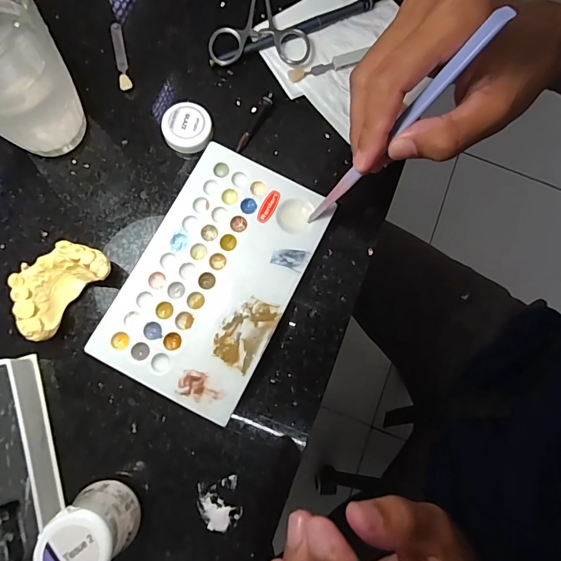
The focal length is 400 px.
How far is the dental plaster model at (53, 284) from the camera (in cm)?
23.4
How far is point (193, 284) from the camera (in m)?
0.24
